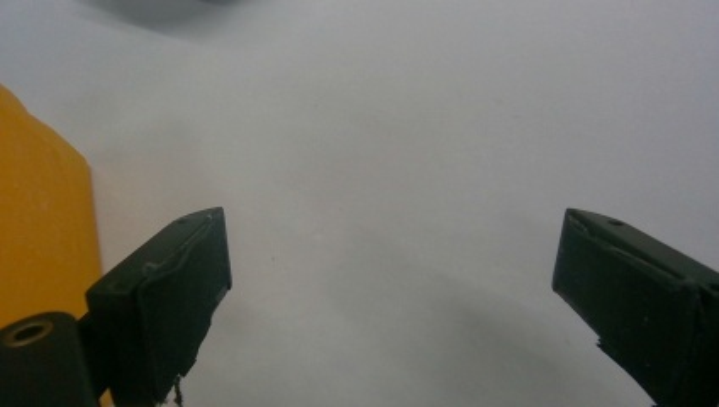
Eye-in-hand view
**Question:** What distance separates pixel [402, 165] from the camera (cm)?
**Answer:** roughly 15.7 cm

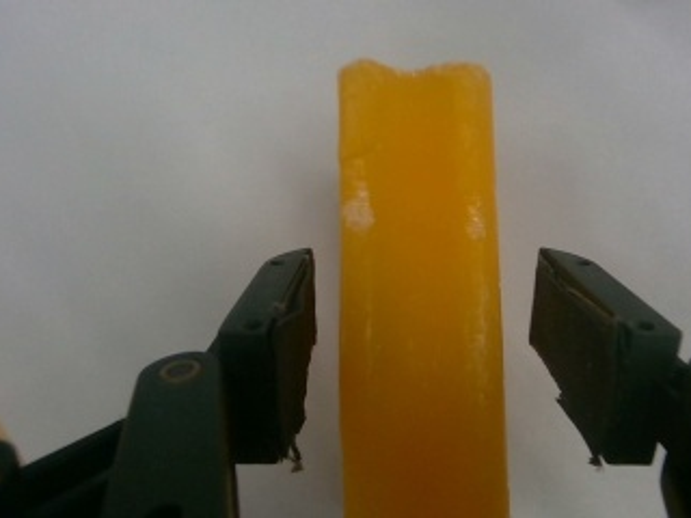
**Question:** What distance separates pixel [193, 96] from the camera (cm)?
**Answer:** roughly 15.7 cm

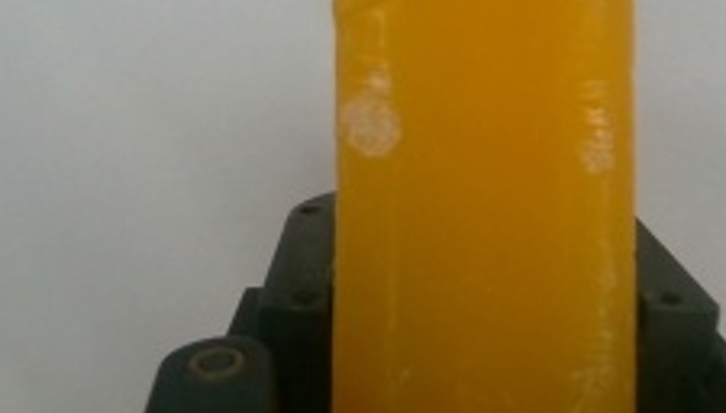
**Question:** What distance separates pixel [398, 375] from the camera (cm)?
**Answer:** roughly 7.1 cm

